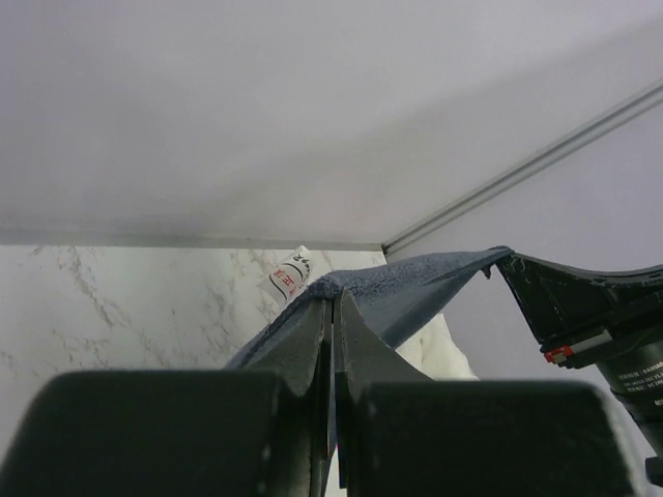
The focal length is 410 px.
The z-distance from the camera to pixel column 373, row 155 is 55.8 cm.
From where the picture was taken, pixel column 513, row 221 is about 80.2 cm away.
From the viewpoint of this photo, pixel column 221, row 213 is 56.0 cm away.
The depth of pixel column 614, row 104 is 67.3 cm.
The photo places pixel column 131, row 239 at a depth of 51.8 cm.
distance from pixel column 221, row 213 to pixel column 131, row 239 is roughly 11.8 cm
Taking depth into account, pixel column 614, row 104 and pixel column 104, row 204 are 78.3 cm apart.
